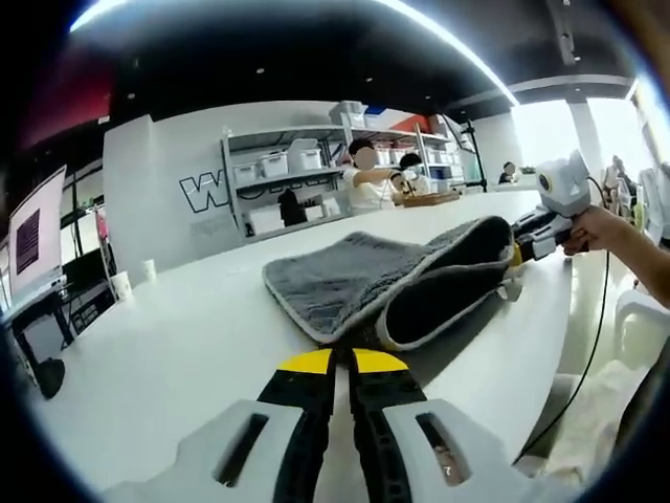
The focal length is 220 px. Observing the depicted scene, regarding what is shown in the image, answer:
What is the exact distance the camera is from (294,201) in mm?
2599

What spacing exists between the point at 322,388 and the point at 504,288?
0.183 metres

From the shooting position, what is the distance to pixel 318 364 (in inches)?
3.44

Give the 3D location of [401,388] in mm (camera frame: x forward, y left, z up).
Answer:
(66, -22, -48)

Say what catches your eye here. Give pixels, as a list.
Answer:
- white table (157,346)
- grey towel (361,278)

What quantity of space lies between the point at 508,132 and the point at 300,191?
489.8 cm

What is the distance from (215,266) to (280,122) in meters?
2.773

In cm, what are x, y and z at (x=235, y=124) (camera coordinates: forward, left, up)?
(235.9, 138.1, 167.6)

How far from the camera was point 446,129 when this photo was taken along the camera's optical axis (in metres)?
3.986

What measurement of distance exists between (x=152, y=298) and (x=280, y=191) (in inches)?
100.76

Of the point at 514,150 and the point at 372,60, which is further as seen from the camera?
the point at 514,150

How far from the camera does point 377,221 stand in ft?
2.988

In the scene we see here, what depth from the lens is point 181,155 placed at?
204.3cm

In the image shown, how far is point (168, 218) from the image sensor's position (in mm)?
2011

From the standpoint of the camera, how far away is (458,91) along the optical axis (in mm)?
3159

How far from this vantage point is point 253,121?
2488mm

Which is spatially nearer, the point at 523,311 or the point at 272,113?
the point at 523,311

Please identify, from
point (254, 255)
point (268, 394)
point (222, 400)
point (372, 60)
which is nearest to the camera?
point (268, 394)
